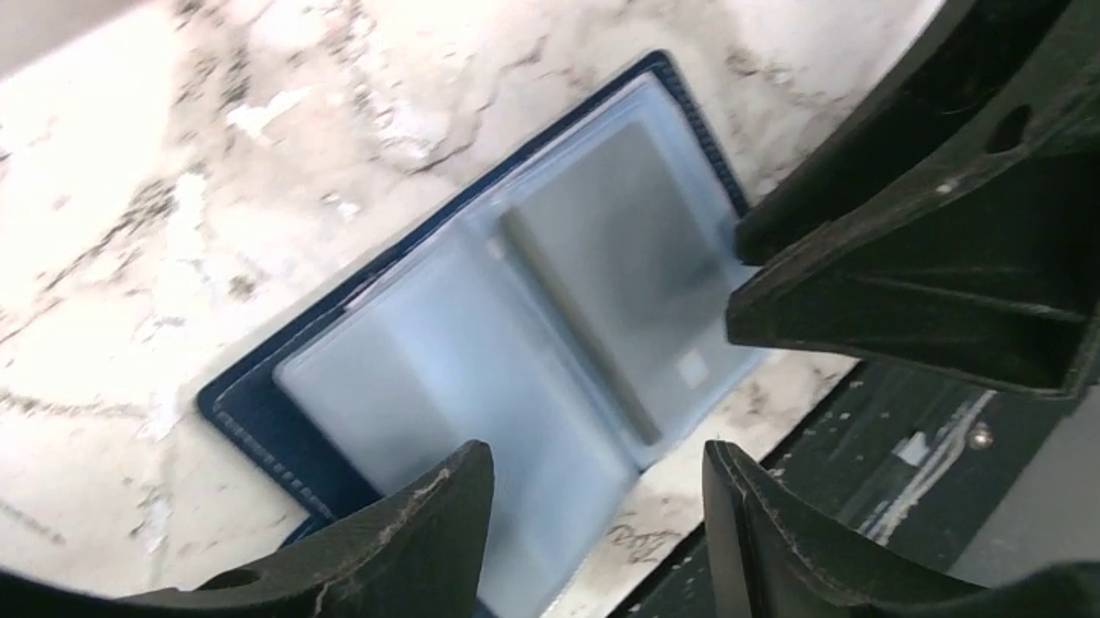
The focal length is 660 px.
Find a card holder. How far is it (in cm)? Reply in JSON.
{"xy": [489, 337], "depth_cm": 17.4}
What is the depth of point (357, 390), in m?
0.155
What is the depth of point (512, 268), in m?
0.180
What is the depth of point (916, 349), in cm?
16.2
